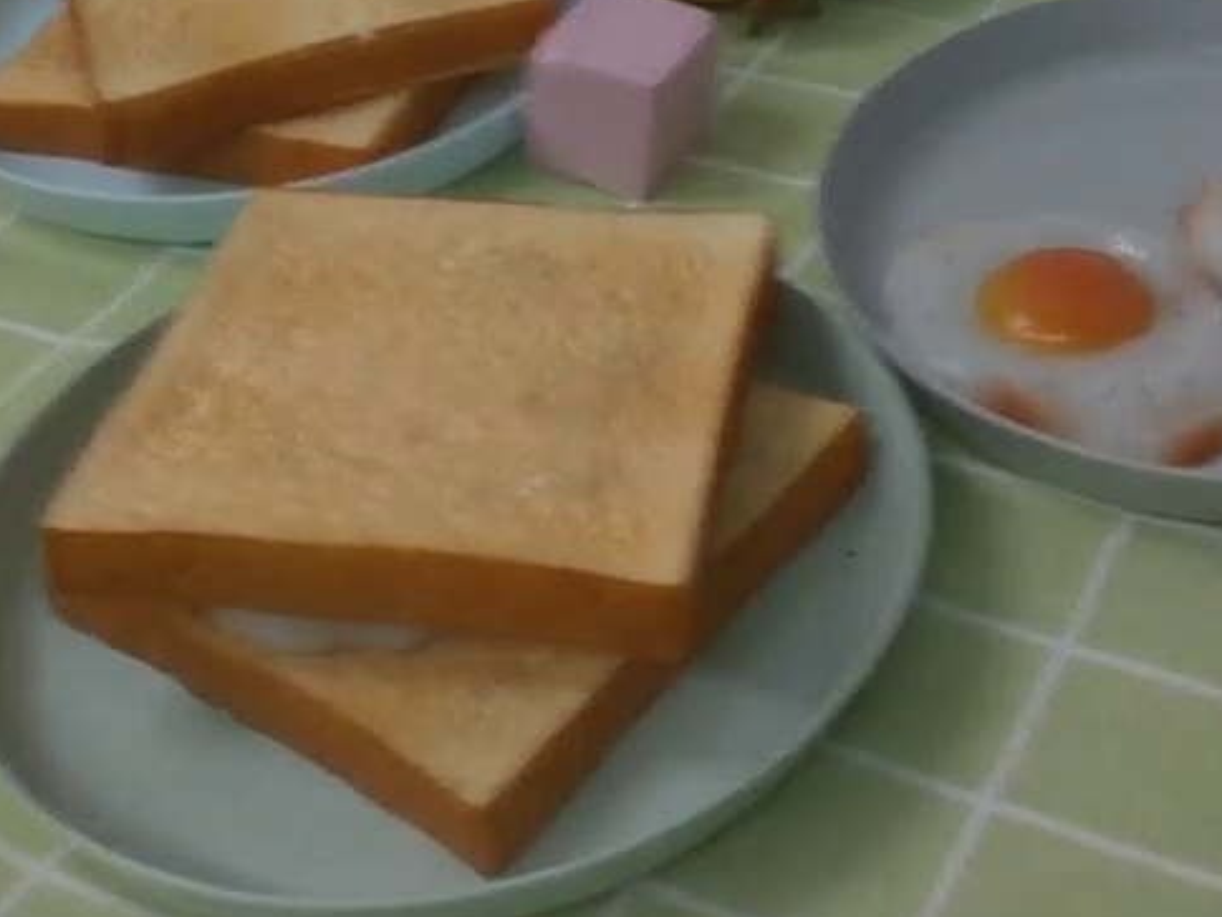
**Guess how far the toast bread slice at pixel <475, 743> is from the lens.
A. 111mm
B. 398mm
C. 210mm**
B

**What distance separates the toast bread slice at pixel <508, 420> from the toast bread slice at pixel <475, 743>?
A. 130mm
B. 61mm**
B

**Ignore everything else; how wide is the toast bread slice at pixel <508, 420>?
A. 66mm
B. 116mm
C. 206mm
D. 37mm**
B

